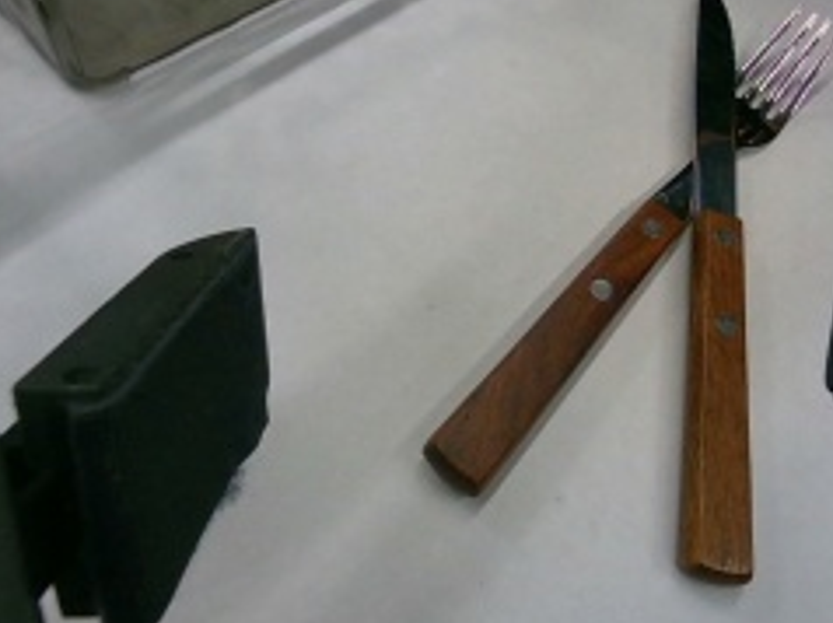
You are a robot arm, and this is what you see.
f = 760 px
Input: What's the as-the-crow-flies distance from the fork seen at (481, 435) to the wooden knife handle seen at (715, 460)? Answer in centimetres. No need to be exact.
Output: approximately 6 centimetres
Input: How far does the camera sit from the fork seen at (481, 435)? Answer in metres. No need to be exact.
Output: approximately 0.17 metres
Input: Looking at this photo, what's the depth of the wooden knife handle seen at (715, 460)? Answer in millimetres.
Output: approximately 180 millimetres
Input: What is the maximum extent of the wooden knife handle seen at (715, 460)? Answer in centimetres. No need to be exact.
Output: approximately 10 centimetres
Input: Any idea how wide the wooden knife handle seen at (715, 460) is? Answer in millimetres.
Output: approximately 15 millimetres
